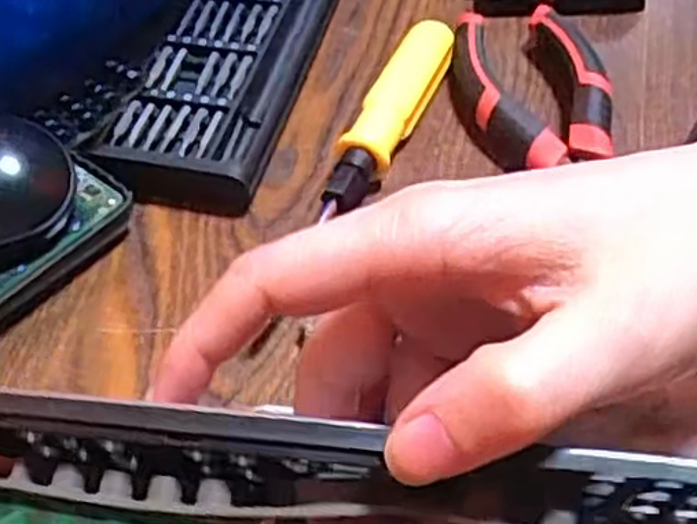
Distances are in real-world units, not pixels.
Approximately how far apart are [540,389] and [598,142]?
0.607ft

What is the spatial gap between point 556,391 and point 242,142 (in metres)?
0.206

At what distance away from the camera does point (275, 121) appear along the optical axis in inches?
13.69

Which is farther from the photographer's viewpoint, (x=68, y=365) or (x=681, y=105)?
(x=681, y=105)

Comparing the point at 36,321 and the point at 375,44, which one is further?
the point at 375,44

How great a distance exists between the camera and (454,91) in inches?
14.13

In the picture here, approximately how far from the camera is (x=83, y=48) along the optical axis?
0.351 m

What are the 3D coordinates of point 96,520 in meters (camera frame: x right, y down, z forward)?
(-0.051, 0.052, 0.172)

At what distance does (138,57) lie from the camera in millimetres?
375

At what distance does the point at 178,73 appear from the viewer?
35.3 cm

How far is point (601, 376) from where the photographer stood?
156mm

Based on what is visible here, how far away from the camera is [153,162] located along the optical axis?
31.4 centimetres

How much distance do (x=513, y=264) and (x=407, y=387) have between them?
2.03 inches

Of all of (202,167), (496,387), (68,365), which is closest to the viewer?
(496,387)

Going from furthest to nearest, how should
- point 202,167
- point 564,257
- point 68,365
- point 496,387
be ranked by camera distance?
point 202,167, point 68,365, point 564,257, point 496,387

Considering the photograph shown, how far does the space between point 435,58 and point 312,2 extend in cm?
7.4

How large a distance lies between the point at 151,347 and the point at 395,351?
9.8 cm

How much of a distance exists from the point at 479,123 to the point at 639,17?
0.103 m

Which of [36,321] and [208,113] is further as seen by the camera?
[208,113]

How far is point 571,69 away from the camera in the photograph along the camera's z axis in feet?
1.144

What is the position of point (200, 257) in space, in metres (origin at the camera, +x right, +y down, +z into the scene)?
(-0.052, -0.001, 0.305)

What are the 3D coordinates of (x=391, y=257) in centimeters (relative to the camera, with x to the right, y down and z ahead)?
(0.8, -0.1, 18.1)

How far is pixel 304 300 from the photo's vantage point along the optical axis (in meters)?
0.185
